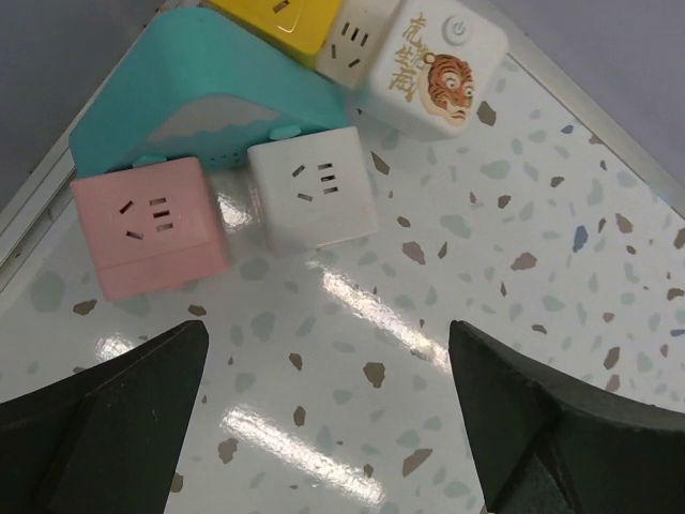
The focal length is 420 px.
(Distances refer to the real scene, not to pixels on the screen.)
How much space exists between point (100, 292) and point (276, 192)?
0.431 ft

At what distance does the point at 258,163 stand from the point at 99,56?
0.118 m

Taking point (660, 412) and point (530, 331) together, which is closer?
point (660, 412)

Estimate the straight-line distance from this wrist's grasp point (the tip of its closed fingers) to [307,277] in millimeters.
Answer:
132

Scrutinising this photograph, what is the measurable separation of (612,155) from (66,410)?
38.1 centimetres

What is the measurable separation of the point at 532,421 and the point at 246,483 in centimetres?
24.7

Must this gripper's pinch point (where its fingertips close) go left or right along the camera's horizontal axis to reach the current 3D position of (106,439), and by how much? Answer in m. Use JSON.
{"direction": "left", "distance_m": 0.042}

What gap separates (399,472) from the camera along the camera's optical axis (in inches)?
11.78

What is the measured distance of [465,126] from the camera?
20.6 cm

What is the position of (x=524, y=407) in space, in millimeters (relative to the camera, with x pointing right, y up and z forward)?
(37, -31, 87)

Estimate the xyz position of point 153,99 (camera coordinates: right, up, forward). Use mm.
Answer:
(-72, 60, 153)

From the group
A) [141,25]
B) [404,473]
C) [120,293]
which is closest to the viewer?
[120,293]

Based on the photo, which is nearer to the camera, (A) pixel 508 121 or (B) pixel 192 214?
(B) pixel 192 214

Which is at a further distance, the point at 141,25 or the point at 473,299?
the point at 473,299

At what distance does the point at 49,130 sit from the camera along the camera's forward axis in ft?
0.759

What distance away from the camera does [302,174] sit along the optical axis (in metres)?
0.215

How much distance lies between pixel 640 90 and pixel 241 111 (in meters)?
0.280

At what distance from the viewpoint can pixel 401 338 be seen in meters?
0.295

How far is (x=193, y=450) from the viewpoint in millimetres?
266

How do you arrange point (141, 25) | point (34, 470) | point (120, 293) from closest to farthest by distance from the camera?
1. point (34, 470)
2. point (120, 293)
3. point (141, 25)

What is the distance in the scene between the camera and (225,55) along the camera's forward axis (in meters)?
0.149

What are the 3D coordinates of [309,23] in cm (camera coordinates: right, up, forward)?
(-1.8, 10.6, 18.5)

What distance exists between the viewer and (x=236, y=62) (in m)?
0.154

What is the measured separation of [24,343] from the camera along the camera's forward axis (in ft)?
0.794

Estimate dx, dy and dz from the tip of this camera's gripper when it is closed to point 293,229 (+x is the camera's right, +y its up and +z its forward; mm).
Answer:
(-20, 40, 67)

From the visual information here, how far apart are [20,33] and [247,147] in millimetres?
109

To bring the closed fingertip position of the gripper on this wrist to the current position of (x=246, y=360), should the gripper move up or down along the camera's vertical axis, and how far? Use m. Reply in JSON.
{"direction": "down", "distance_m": 0.041}
